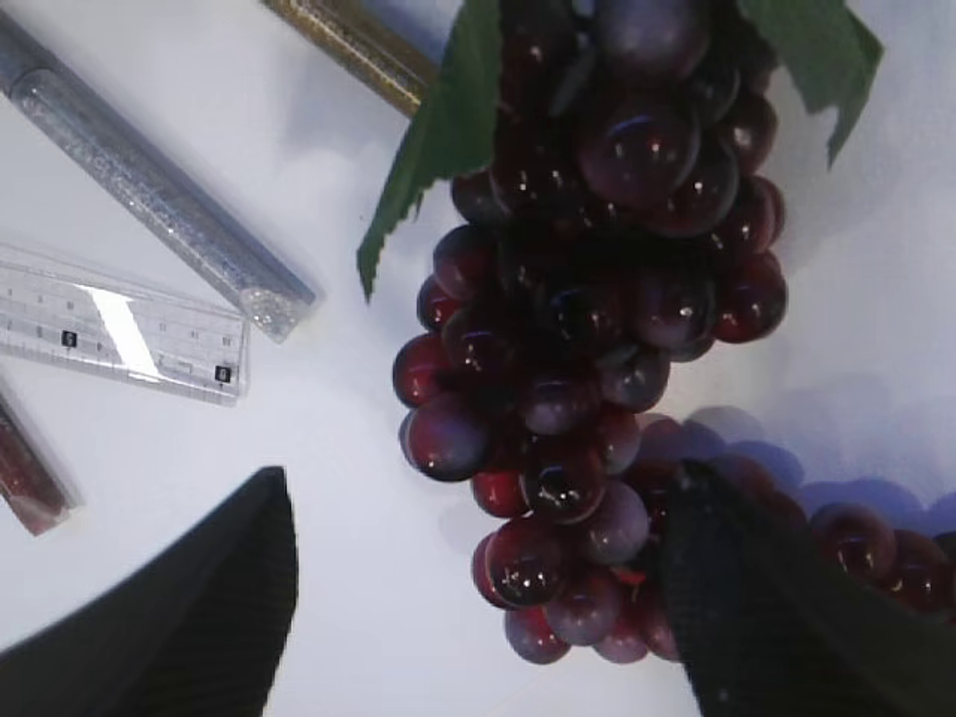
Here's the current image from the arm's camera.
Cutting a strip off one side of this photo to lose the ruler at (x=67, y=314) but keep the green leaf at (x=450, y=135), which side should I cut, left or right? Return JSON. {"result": "left"}
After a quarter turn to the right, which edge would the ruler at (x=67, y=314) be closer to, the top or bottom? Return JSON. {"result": "top"}
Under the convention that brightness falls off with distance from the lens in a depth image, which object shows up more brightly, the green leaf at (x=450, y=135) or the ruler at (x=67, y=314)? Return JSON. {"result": "the green leaf"}
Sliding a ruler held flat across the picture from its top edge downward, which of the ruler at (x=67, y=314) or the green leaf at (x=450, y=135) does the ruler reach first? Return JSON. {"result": "the green leaf"}
